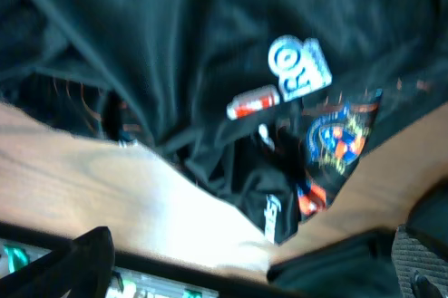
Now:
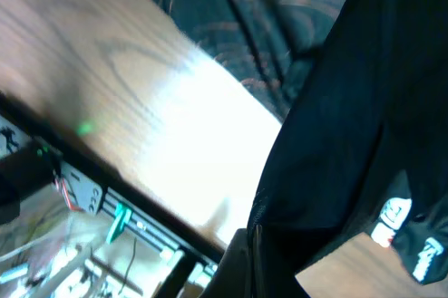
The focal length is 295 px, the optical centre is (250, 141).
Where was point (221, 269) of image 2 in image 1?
on the gripper
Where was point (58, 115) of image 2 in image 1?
out of view
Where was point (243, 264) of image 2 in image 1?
on the gripper
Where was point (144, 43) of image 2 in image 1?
out of view
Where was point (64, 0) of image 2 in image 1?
out of view
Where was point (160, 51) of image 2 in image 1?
out of view
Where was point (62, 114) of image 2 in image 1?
out of view
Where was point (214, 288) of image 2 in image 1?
on the gripper
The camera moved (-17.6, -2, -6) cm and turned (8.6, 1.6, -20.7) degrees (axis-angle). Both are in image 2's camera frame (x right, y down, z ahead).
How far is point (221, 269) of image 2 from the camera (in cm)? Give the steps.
Match in image 1: it moves with the camera, so can't triangulate
Depth ~ 6.8 cm
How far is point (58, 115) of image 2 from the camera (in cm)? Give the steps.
Match in image 1: out of view, so can't triangulate
Depth ~ 40.0 cm
